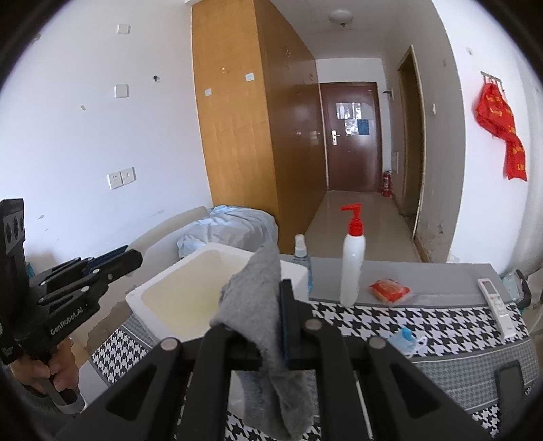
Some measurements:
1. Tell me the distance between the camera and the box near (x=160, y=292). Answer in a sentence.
The distance between the lens and the box near (x=160, y=292) is 24.7 centimetres.
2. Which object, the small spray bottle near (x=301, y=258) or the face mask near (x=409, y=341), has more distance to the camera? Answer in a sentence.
Checking the small spray bottle near (x=301, y=258) against the face mask near (x=409, y=341), the farther from the camera turns out to be the small spray bottle.
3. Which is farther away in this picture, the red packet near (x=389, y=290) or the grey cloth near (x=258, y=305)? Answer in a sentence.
Of the red packet near (x=389, y=290) and the grey cloth near (x=258, y=305), the one with the larger depth is the red packet.
